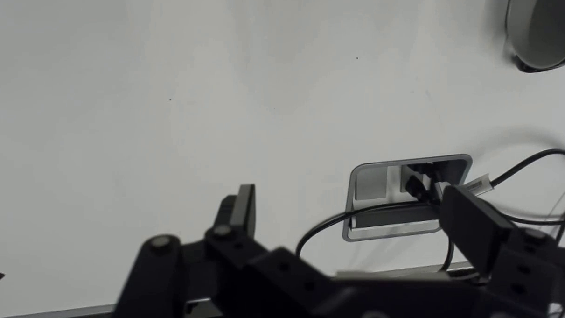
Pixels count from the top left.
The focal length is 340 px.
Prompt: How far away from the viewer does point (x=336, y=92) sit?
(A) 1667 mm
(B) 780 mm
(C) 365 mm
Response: (C) 365 mm

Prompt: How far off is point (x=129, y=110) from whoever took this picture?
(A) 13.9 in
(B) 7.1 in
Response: (A) 13.9 in

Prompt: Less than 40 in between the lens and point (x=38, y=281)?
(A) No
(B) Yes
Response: (B) Yes

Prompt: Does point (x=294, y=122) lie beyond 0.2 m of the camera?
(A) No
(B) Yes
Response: (B) Yes

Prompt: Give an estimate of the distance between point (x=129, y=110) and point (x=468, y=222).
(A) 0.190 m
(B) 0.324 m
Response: (B) 0.324 m

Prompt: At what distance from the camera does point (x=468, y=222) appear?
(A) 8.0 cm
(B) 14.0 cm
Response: (B) 14.0 cm

